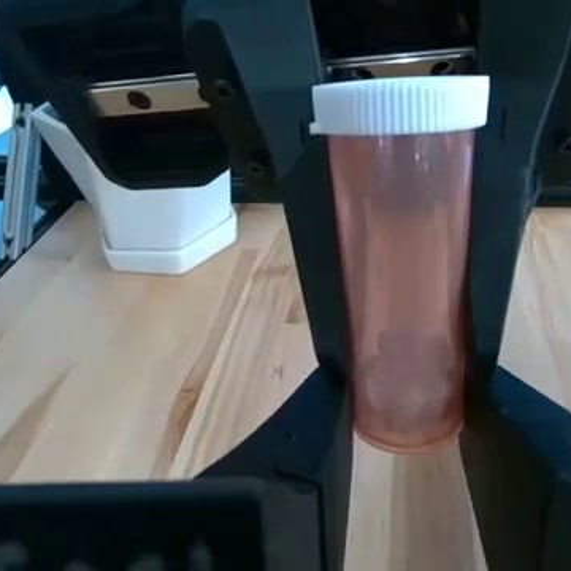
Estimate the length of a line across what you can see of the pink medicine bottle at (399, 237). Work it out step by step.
Physical size ≈ 6.2 cm
Endpoints: (399, 78), (399, 451)
Size in pixels = 451 - 78 = 373 px
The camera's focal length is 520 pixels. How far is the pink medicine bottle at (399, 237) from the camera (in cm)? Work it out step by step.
Depth = focal length × physical size / size in pixels = 520 × 6.2 / 373 = 8.6 cm
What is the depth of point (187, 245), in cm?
44.6
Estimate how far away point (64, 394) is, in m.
0.353
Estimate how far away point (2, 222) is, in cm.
49.2
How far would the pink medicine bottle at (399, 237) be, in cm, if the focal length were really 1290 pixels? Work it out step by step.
Depth = focal length × physical size / size in pixels = 1290 × 6.2 / 373 = 21.4 cm
